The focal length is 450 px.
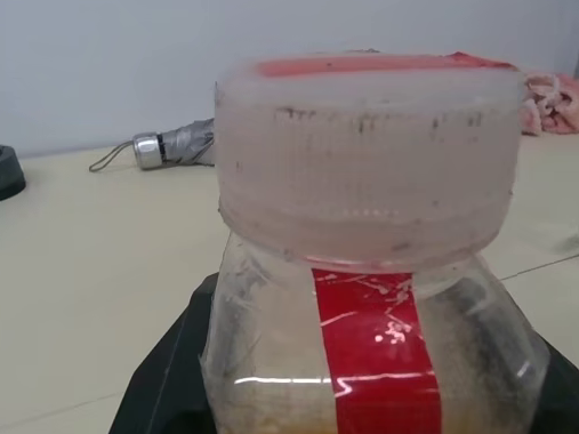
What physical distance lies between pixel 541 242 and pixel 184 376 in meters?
0.338

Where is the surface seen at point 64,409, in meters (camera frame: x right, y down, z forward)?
(-0.107, 0.092, 0.212)

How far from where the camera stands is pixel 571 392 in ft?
0.212

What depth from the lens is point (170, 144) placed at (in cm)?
47.3

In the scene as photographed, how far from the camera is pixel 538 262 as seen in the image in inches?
12.19

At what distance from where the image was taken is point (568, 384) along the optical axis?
6.6cm

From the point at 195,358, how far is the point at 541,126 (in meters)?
0.633

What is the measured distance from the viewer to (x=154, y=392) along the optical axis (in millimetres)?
62

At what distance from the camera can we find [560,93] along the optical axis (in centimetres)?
58.8

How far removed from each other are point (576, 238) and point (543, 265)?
0.056 m

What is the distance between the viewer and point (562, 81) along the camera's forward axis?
62.2 cm

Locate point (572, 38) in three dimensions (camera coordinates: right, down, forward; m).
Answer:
(0.482, -0.305, 0.770)

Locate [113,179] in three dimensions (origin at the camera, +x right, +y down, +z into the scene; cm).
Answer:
(-17.7, -3.7, 46.2)

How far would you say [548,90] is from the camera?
0.588 m

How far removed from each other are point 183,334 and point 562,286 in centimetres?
29.0

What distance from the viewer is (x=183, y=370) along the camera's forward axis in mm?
64
